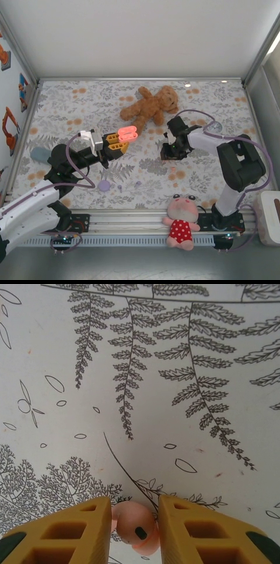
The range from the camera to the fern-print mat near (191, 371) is 0.073 metres.
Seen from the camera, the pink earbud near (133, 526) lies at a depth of 0.086 metres.
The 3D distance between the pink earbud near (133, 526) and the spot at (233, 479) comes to 0.040 metres.
